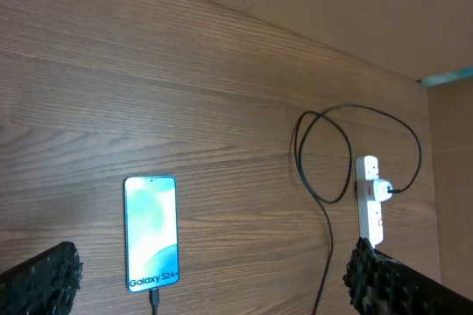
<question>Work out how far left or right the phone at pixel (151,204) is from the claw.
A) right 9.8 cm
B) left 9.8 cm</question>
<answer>B</answer>
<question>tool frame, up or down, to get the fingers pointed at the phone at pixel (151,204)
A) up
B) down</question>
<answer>B</answer>
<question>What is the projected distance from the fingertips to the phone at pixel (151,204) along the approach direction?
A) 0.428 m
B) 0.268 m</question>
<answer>B</answer>
